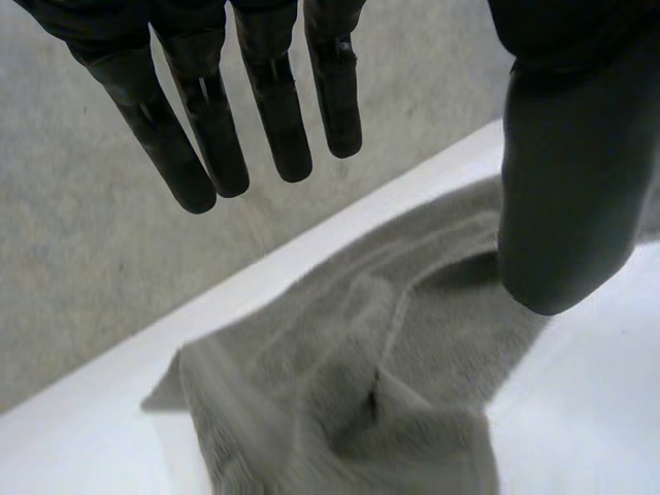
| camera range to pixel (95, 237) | 23 inches. |
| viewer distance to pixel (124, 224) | 24 inches. |
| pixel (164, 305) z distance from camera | 25 inches. |
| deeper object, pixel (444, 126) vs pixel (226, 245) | Pixel (444, 126). |
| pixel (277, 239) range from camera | 29 inches. |
